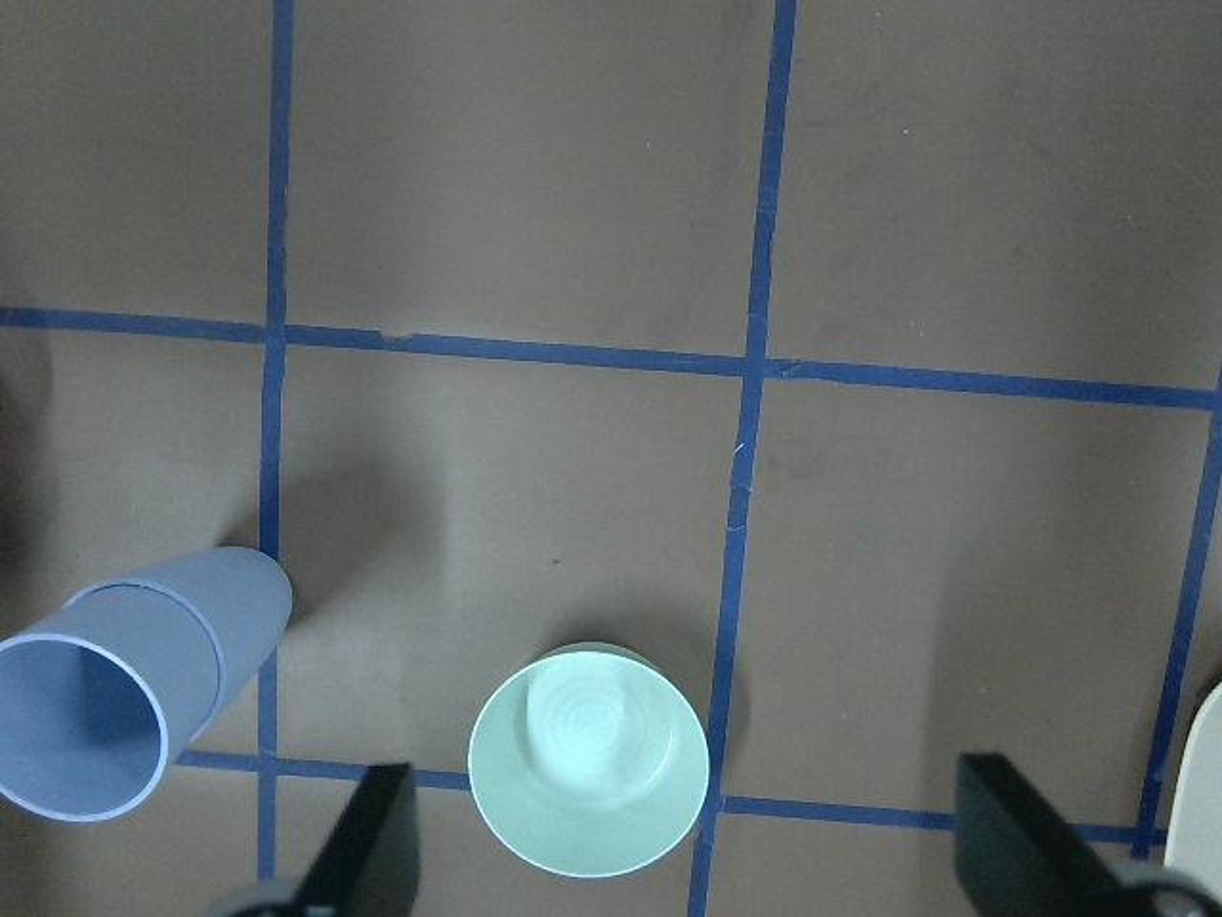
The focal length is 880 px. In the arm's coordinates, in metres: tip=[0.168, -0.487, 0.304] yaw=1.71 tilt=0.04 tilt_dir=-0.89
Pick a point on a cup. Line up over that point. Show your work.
Cup: pixel (90, 746)
Going straight down, the gripper lands at: (661, 503)
Error right in the picture ≈ -0.237 m
Error up in the picture ≈ -0.080 m
Picture right, in the arm's axes = (cos(yaw), sin(yaw)) = (cos(1.71), sin(1.71)) = (-0.139, 0.990)
Picture up, in the arm's axes = (-sin(yaw), cos(yaw)) = (-0.990, -0.139)
Move = error right × picture right + error up × picture up = -0.237 × (-0.139, 0.990) + (-0.080) × (-0.990, -0.139) = (0.112, -0.224) m
Target = tip + move = (0.168, -0.487) + (0.112, -0.224) = (0.280, -0.711) m
Length of the move = √(0.112² + (-0.224)²) = 0.250 m
Lined up before moving (within 0.02 m)? 0.250 ≥ 0.02, so no
